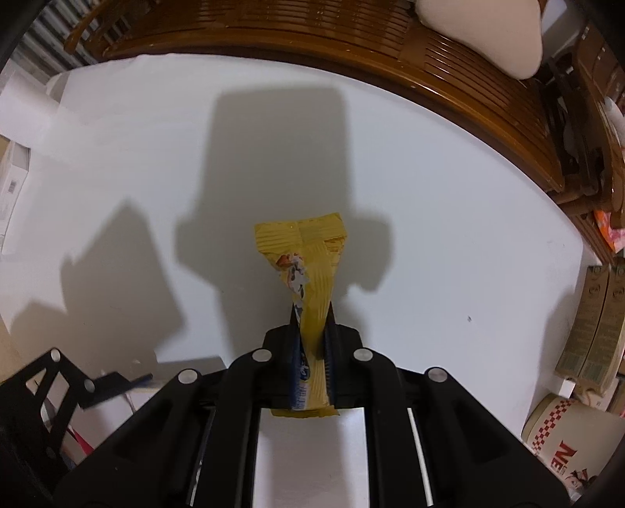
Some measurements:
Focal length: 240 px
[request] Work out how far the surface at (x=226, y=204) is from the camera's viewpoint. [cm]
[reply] 14.5 cm.
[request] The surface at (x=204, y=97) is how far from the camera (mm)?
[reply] 150 mm.
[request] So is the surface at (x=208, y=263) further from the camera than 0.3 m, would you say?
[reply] No.
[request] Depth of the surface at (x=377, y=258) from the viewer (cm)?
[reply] 14.5 cm.
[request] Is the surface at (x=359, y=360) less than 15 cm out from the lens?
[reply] Yes.
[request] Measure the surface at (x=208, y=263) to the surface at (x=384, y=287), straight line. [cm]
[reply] 11.2 cm.
